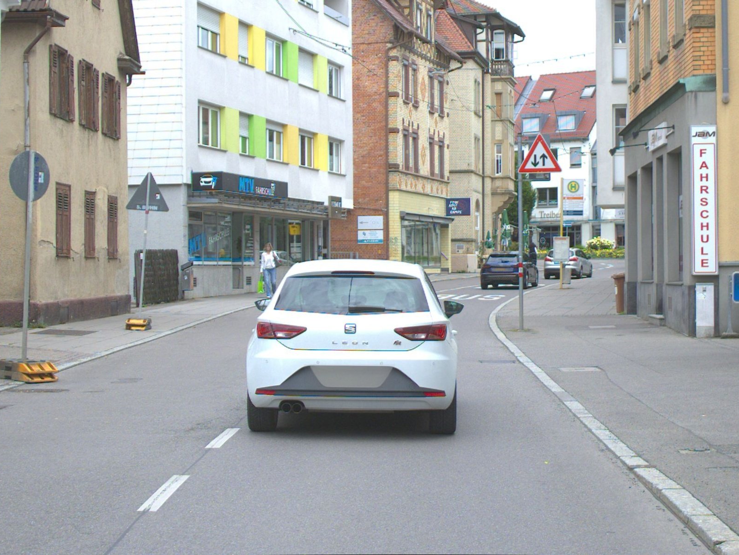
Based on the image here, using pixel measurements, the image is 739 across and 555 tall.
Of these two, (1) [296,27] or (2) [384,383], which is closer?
(2) [384,383]

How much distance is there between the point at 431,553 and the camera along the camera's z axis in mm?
8139

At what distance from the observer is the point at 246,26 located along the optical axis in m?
51.5

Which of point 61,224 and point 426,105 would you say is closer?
point 61,224

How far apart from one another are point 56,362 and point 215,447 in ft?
31.7

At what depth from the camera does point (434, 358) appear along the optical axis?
12.1 m

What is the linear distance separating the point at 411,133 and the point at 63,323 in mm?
43215

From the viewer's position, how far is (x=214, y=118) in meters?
49.3

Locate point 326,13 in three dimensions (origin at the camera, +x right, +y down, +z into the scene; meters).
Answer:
(-1.62, -9.94, 60.04)

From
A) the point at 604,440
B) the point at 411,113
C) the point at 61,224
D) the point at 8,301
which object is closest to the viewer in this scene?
the point at 604,440

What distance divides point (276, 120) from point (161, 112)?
291 inches

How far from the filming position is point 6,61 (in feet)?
79.2

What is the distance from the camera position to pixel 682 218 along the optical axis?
96.5ft

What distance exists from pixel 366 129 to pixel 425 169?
30.6ft

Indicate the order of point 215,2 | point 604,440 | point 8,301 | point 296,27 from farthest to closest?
point 296,27 > point 215,2 > point 8,301 > point 604,440

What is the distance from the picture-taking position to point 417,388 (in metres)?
12.0

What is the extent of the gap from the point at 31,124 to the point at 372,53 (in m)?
43.8

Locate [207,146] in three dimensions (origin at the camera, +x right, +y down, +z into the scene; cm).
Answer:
(-493, -395, 4805)

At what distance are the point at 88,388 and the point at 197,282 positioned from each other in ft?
95.7

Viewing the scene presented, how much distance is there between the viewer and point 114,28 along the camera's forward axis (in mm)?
34965

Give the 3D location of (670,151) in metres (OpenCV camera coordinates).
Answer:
(5.91, -2.45, 31.00)

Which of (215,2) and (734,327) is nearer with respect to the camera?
(734,327)

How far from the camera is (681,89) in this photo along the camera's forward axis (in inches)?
1185
